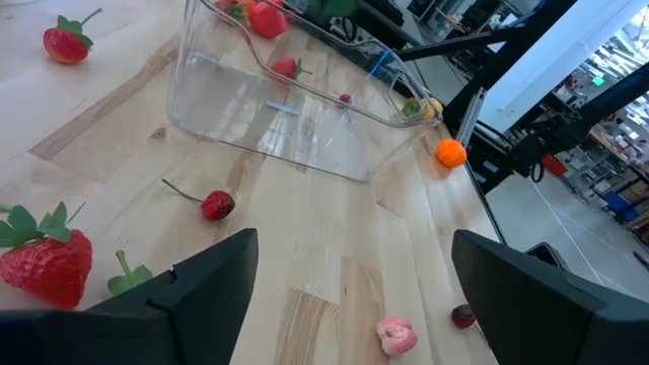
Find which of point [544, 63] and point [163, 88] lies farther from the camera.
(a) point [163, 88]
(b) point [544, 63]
b
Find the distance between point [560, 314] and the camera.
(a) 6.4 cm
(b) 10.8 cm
a
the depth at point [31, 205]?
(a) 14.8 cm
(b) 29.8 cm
a
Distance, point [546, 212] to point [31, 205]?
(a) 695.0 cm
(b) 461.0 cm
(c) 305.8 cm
c
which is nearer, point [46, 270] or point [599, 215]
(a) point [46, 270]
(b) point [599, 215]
a
